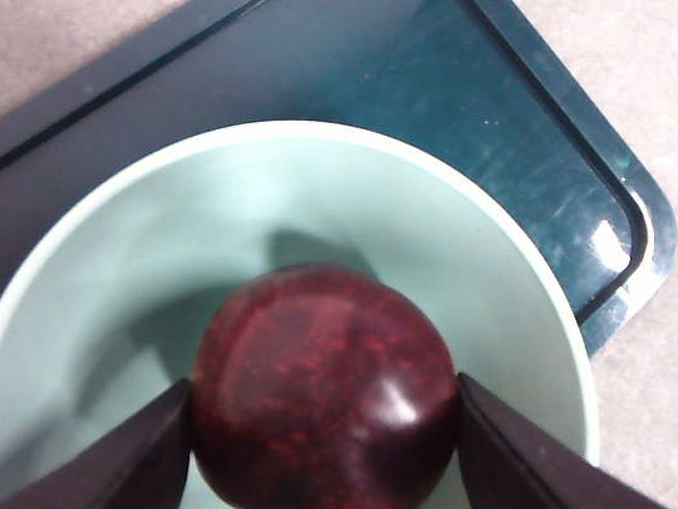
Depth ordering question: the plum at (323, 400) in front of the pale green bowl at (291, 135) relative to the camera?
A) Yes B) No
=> A
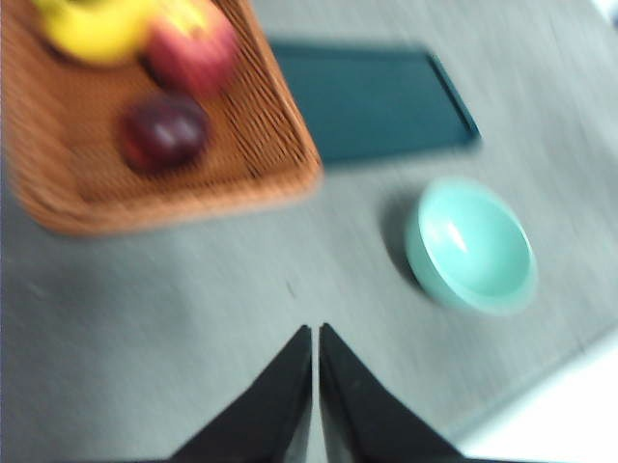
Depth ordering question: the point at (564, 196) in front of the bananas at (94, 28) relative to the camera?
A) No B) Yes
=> A
